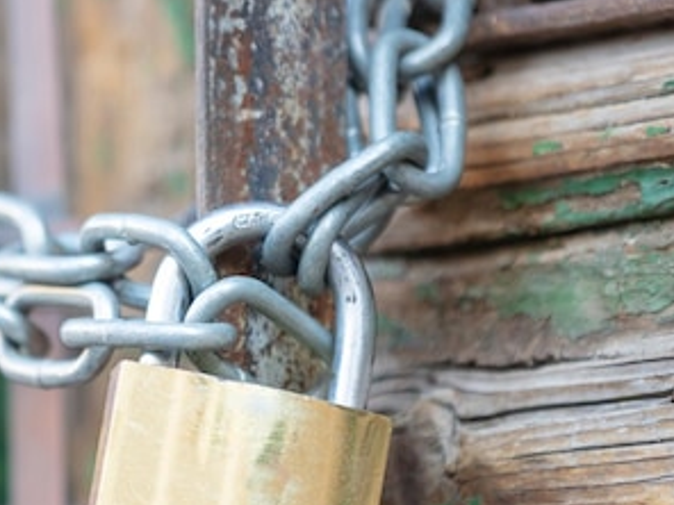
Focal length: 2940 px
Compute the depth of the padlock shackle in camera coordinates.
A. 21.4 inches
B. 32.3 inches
A
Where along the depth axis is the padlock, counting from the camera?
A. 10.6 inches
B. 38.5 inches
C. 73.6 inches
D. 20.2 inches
D
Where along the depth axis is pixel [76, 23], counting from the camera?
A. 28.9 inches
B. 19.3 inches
A
